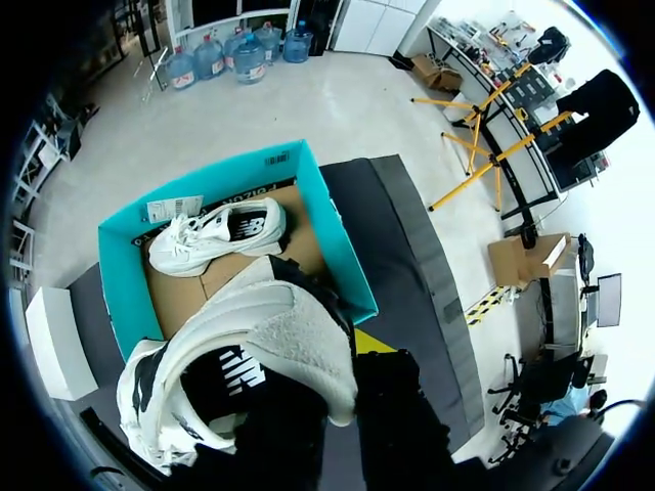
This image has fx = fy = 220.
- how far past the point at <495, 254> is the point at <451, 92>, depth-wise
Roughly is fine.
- 51 cm
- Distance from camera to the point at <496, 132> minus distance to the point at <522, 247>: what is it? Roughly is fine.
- 37 cm
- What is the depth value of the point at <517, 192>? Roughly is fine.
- 186 cm
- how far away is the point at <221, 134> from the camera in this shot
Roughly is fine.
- 121 cm
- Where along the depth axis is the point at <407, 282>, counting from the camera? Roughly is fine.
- 47 cm
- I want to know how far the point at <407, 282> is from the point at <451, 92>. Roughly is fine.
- 303 cm
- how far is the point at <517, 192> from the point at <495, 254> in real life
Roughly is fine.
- 109 cm
